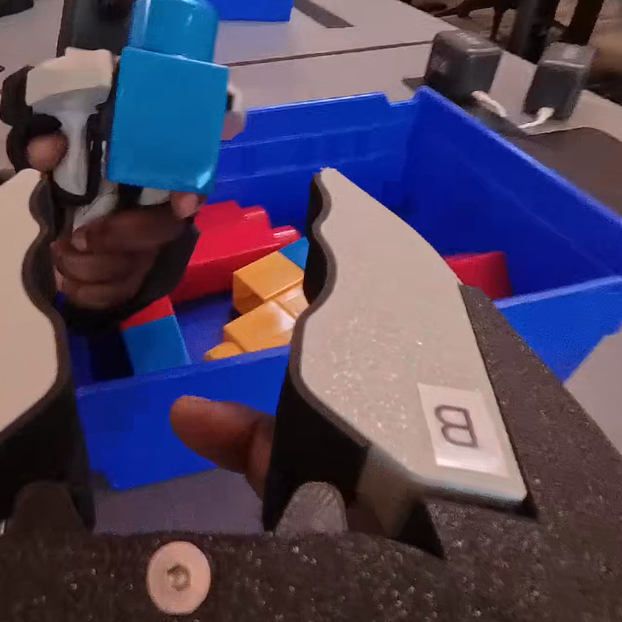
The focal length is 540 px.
Of pixel (48, 273) and pixel (519, 280), the one farther from the camera is pixel (519, 280).
Of pixel (365, 391) and the blue bin near (516, 191), the one nearer the lens is pixel (365, 391).
Between pixel (241, 141) and pixel (581, 247), the one lying at greater depth is pixel (241, 141).
From the viewpoint of this photo, pixel (343, 161) is 16.8 inches away.
Looking through the camera, pixel (246, 35) is about 29.7 inches away.
The blue bin near (516, 191) and pixel (48, 273) are 12.7 inches apart.
Measured in 3D, the distance from pixel (581, 247) to pixel (365, 391) is 11.3 inches.
